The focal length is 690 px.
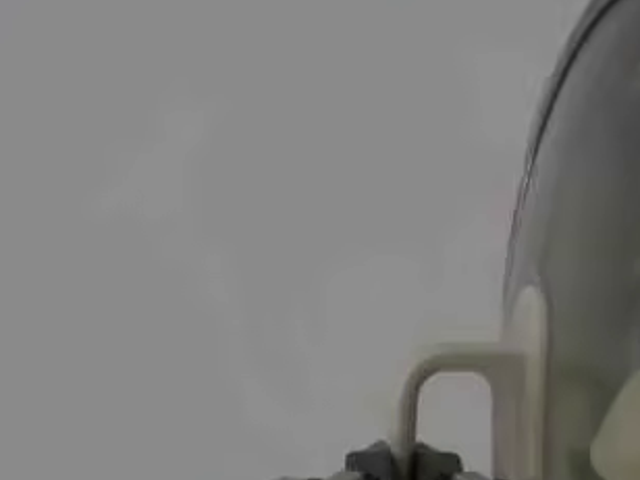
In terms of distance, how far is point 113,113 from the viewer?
0.566 meters

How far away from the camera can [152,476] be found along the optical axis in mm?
525

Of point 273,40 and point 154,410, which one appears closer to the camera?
point 154,410

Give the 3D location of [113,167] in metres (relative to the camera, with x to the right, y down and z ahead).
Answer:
(-0.163, -0.056, 0.559)

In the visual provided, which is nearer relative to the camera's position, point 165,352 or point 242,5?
point 165,352

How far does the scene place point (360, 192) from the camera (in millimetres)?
568

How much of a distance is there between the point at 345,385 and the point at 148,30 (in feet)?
1.080

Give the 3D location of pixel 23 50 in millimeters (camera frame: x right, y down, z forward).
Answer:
(-235, -149, 570)

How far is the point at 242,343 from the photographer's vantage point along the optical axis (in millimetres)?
542

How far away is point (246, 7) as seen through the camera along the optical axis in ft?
1.932

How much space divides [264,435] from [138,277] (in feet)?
0.522

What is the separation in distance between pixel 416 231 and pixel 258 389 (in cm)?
18.1

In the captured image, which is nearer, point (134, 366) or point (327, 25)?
point (134, 366)

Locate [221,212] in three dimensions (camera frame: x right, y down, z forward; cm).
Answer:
(-7.8, -2.1, 55.8)

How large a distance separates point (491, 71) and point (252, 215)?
0.240 m

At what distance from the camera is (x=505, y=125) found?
587 mm

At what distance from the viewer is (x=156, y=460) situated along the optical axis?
0.527 meters

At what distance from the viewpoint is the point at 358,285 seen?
554 millimetres

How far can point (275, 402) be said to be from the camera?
0.535m

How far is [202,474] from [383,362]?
16.7cm

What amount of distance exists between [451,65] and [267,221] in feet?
0.683
